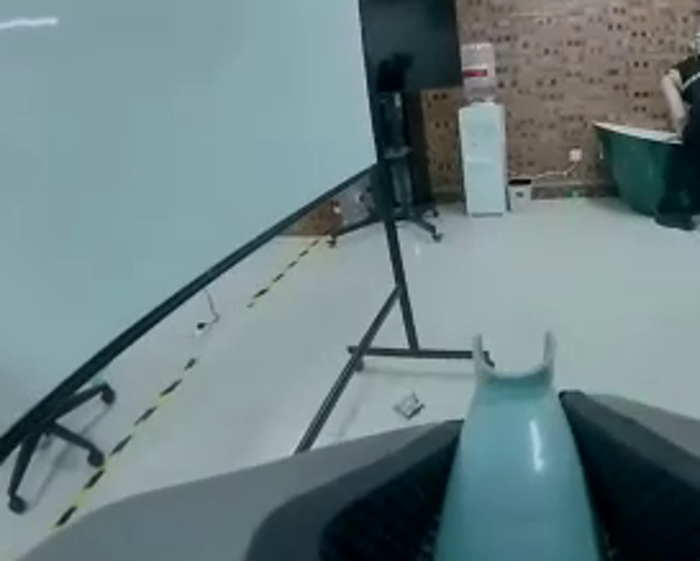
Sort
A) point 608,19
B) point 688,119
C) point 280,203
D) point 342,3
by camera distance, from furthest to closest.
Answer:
1. point 608,19
2. point 688,119
3. point 342,3
4. point 280,203

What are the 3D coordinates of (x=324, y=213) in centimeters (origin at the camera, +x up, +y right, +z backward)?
(50.1, -20.6, -303.8)

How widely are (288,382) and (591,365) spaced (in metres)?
1.19

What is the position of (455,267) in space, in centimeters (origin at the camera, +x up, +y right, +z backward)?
(6.6, 58.9, -217.7)

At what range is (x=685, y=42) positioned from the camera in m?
1.74

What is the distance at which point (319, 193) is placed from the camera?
88.4 cm

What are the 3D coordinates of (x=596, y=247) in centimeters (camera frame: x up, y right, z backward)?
(16.3, 143.2, -196.2)

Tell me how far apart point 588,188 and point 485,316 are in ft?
6.00

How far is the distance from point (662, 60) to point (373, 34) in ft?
7.17

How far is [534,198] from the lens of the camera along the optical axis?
2.87 m

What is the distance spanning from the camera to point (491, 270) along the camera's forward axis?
6.697ft

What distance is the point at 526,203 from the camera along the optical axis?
103.51 inches

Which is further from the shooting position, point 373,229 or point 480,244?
point 373,229

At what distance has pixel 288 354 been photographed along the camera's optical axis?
6.005ft

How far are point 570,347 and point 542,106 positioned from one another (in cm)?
207.4

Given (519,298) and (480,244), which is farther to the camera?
(480,244)

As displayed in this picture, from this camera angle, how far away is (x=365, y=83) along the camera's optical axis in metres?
1.03

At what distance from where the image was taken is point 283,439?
4.592 ft

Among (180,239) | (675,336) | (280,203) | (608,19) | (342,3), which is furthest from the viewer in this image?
(608,19)

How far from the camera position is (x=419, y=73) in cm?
216.6

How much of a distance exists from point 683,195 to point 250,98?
8.575 ft

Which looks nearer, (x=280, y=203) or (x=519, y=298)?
(x=280, y=203)

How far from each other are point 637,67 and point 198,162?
9.966 ft
